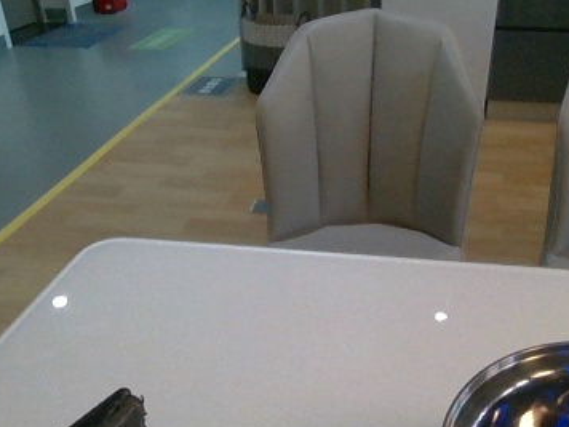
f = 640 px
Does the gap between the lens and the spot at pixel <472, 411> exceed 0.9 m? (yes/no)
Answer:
no
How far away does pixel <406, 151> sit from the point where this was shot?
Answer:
~1.397 m
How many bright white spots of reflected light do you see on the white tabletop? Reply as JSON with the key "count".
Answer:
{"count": 2}
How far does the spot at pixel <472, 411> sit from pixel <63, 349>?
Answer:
~0.471 m
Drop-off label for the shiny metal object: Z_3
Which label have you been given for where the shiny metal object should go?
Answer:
Z_3
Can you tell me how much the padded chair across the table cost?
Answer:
No, I can't tell its price.
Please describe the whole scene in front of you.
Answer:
I'm looking across a glossy white table with a rounded corner, with a shiny round metal object partly in view at the lower right. A beige-grey padded chair faces me from the far side, and part of another seat shows at the right edge. Behind them are a wood-look floor, a yellow line bordering a blue-grey floor, and a woven-looking basket.
